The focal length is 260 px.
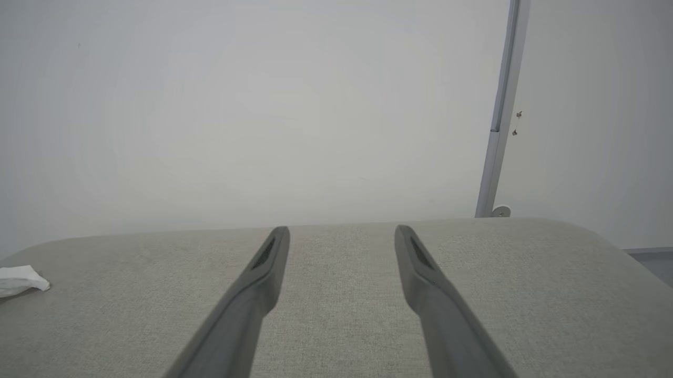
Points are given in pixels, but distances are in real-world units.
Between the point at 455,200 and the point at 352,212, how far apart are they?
230mm

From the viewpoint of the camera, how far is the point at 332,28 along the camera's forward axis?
0.441m

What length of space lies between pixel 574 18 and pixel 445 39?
0.244 m

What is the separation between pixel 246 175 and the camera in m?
0.563

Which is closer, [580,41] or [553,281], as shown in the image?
[553,281]

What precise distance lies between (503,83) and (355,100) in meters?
0.280

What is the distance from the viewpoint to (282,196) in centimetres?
58.2

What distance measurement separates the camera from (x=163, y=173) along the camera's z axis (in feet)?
1.866

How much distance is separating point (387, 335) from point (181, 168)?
0.533m

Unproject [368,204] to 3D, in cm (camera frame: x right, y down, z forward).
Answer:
(7.4, 3.6, 58.3)

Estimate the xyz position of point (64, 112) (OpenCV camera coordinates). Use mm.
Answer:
(-568, -161, 514)

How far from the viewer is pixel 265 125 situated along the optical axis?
0.515 m

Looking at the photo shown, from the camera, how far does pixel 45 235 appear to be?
662 millimetres

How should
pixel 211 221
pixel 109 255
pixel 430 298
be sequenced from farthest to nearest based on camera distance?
pixel 211 221 → pixel 109 255 → pixel 430 298

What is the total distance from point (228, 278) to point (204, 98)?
356mm

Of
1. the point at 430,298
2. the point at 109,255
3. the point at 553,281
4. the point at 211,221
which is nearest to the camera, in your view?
the point at 430,298

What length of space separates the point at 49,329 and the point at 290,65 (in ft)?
1.641

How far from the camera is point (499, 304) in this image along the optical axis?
0.264 meters

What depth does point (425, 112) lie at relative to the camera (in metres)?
0.494

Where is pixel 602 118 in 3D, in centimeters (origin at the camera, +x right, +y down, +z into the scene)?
(55.1, -14.5, 50.9)

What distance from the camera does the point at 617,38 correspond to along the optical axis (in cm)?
44.4

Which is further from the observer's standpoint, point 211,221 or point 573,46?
point 211,221

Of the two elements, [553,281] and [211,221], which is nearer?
[553,281]
